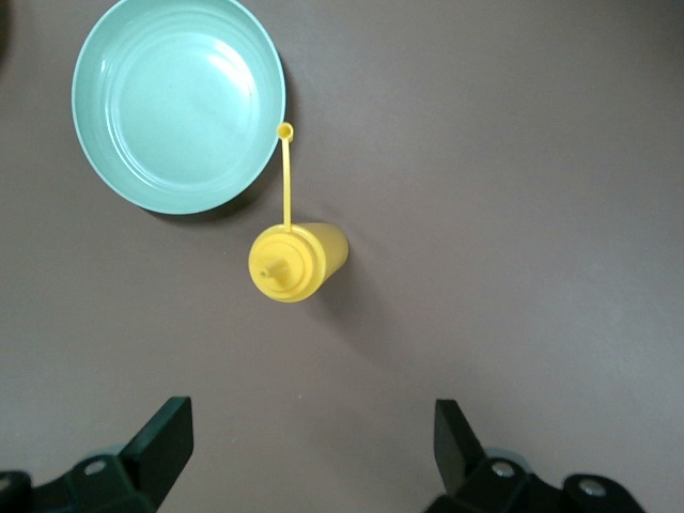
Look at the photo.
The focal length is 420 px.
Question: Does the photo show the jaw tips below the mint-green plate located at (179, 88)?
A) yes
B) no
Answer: A) yes

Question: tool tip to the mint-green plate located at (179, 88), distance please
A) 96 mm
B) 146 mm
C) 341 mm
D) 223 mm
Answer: C) 341 mm

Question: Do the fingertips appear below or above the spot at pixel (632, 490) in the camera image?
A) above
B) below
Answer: A) above

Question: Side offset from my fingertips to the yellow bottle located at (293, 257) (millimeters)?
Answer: 18 mm to the left

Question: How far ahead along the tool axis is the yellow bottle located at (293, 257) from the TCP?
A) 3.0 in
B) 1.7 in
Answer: A) 3.0 in

